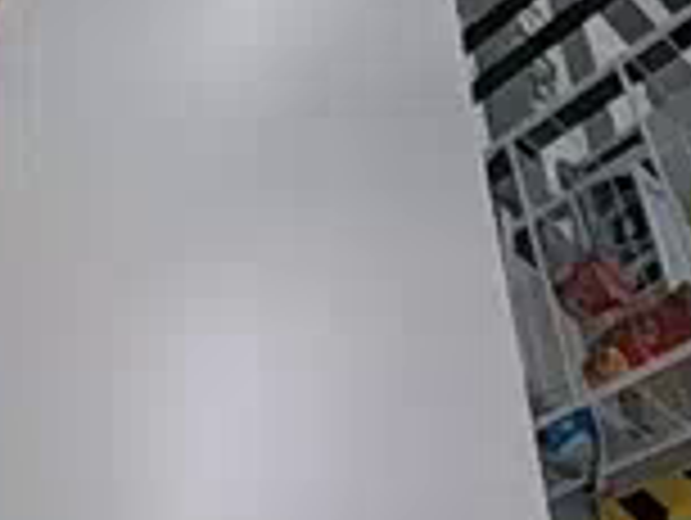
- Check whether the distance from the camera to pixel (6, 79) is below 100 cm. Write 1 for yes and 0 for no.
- 1
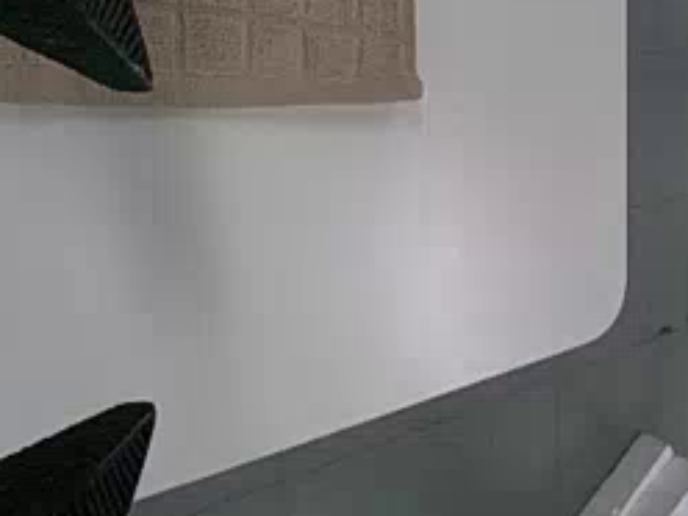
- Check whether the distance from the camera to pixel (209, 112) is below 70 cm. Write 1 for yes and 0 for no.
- 1
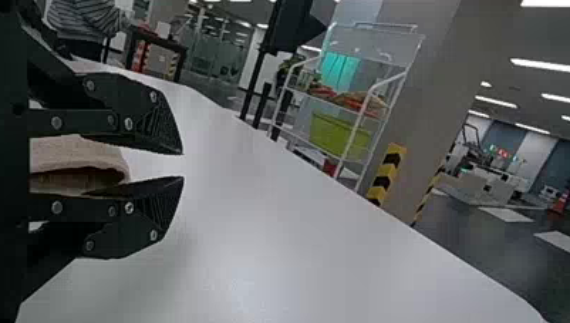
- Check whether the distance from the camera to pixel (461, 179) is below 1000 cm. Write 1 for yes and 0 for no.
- 1
